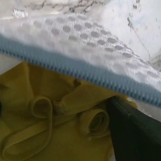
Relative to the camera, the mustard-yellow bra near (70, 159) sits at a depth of 15.2 cm.
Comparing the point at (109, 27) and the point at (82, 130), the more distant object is the point at (109, 27).
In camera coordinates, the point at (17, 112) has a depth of 13.9 cm.
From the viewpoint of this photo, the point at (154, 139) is 8.1 cm away.
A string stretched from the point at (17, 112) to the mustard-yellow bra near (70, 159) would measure 4.8 cm.
